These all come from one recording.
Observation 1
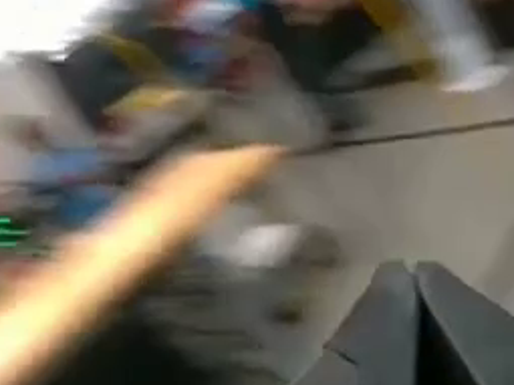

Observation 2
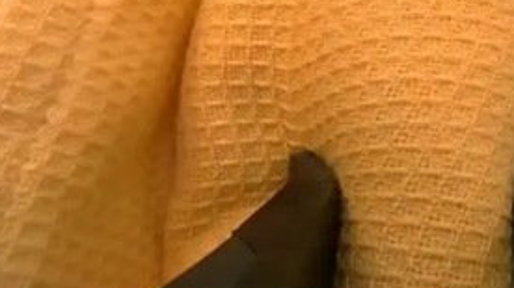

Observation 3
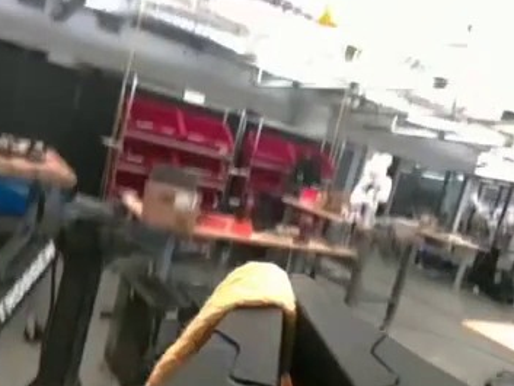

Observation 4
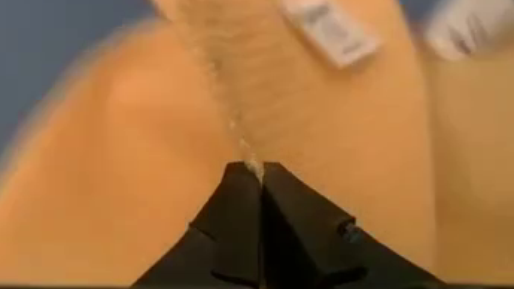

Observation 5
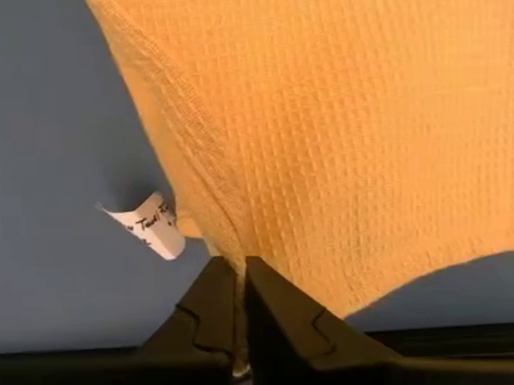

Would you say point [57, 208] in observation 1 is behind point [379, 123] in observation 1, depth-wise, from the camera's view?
No.
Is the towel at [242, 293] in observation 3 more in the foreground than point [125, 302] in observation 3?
Yes.
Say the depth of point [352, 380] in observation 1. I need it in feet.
0.2 feet.
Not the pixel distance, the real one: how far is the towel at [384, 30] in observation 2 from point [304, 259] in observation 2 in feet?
0.1 feet.
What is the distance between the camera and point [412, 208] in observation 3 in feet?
17.6 feet.
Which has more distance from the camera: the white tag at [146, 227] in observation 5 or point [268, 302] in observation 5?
The white tag at [146, 227] in observation 5.
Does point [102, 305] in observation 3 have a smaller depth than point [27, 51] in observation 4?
No.
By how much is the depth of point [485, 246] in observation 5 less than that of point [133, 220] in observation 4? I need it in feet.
0.1 feet.
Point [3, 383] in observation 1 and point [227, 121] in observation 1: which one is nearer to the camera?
Point [3, 383] in observation 1.
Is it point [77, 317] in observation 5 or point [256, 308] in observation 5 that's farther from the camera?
Point [77, 317] in observation 5.
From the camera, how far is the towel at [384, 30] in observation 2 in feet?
0.3 feet.
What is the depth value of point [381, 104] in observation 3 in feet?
17.8 feet.
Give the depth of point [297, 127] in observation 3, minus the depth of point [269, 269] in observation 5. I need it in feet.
17.5 feet.
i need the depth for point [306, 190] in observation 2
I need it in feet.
0.3 feet.
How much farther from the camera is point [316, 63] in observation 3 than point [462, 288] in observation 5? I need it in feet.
16.4 feet.
